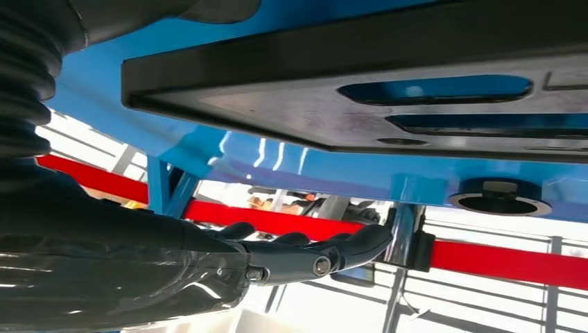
Let me know the depth of the spot at pixel (x=190, y=61). Measure in cm. Roughly is fine. Number only.
11
Could you tell me how far apart the spot at pixel (x=170, y=200) and the spot at pixel (x=132, y=96) really are in cm? Roughly is fine. Number only.
50
distance camera the spot at pixel (x=170, y=200)
Measure in cm. Roughly is fine. Number only.
59
How far from the spot at pixel (x=161, y=74) is the spot at pixel (x=521, y=210) in cm? Roughly is fine. Number only.
34
I'd like to know how much farther the spot at pixel (x=521, y=210) is than the spot at pixel (x=161, y=74) from where the camera is. Measure in cm. Roughly is fine. Number only.
19
Between the spot at pixel (x=421, y=214) and the spot at pixel (x=132, y=96), which is further from where the shot was taken?
spot at pixel (x=421, y=214)
Depth of the spot at pixel (x=415, y=229) from the viewer in cm? Roughly is fine. Number only.
50
